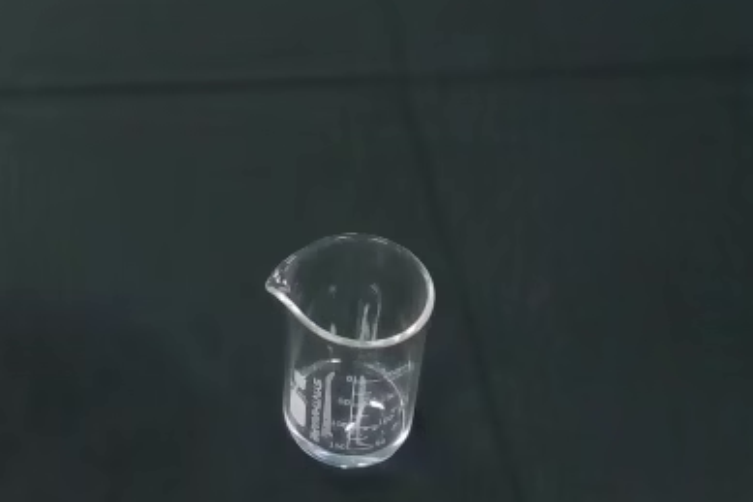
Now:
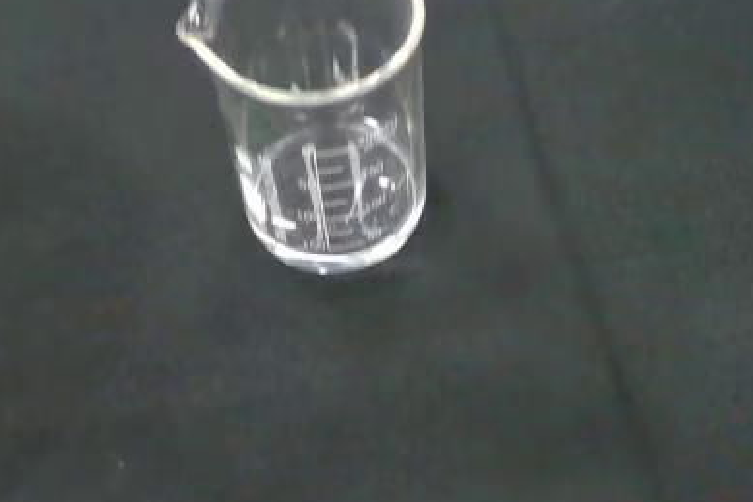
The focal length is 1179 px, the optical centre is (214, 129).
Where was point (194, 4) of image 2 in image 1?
[277, 270]
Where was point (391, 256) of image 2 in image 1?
[385, 461]
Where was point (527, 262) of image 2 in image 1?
[482, 476]
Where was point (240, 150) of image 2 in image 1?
[294, 371]
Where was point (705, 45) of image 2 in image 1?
[606, 333]
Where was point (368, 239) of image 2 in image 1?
[375, 446]
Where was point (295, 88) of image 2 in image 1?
[336, 331]
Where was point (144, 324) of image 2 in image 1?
[208, 494]
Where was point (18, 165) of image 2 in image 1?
[111, 366]
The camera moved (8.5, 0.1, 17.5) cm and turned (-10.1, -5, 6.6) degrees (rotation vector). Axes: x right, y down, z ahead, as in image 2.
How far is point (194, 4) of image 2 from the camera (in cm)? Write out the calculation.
In image 1: (277, 270)
Lens distortion: small
With the camera's turn undone = (277, 270) rotated by (10.1, 5, -6.6) degrees = (384, 48)
Parallax in x = 384 - 194 = 190 px
Pixels from centre = 384 - 214 = 170 px
Depth = (focal length · move right - pixels from centre · move ahead) / parallax = (1179 · 8.5 - 170 · 17.5) / 190 = (10021.5 - 2975) / 190 = 7046.5 / 190 = 37.1 cm
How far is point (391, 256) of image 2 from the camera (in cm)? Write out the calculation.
In image 1: (385, 461)
Lens distortion: small
With the camera's turn undone = (385, 461) rotated by (10.1, 5, -6.6) degrees = (509, 222)
Parallax in x = 509 - 391 = 118 px
Pixels from centre = 509 - 214 = 295 px
Depth = (focal length · move right - pixels from centre · move ahead) / parallax = (1179 · 8.5 - 295 · 17.5) / 118 = (10021.5 - 5162.5) / 118 = 4859 / 118 = 41.2 cm
